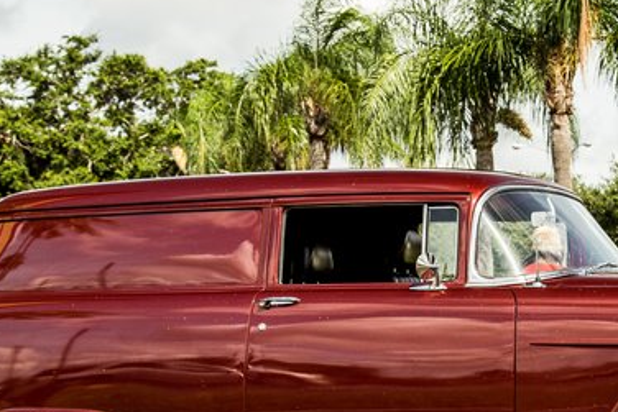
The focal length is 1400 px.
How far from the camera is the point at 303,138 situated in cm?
2749

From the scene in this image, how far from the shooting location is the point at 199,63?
161 feet

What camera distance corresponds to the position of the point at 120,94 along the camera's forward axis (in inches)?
1806

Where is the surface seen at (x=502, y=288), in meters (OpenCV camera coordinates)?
(0.97, 0.41, 6.98)

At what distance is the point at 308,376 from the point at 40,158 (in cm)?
3623

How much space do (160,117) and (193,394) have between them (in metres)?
38.7

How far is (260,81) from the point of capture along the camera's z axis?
88.5ft

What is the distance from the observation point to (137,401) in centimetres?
783

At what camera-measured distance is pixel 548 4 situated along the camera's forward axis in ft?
60.2

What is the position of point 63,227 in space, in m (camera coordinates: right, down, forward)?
(-1.47, 0.13, 8.50)

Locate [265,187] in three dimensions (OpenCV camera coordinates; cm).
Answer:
(-24, -10, 782)

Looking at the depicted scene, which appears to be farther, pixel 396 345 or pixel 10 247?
pixel 10 247

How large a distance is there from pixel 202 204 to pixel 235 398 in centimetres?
116

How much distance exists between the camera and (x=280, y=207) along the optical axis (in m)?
7.73

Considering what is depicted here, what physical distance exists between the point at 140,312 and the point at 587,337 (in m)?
2.60

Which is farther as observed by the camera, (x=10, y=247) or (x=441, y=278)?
(x=10, y=247)

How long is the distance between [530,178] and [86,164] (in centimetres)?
3544

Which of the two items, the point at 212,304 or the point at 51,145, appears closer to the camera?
the point at 212,304

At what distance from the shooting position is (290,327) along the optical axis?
7.40 m

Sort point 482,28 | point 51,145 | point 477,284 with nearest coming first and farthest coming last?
1. point 477,284
2. point 482,28
3. point 51,145

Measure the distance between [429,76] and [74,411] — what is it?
11.9 metres

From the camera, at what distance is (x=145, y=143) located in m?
42.6

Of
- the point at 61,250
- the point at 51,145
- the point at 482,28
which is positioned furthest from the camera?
the point at 51,145
